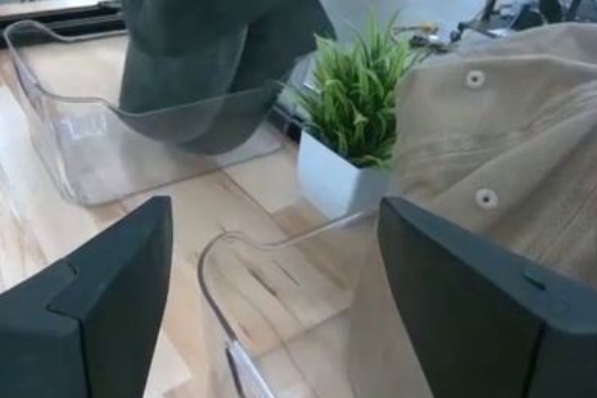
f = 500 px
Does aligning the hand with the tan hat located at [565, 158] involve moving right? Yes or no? Yes
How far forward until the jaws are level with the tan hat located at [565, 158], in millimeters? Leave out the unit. 80
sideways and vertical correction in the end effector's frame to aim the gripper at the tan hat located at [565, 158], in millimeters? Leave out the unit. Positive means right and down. [119, 22]
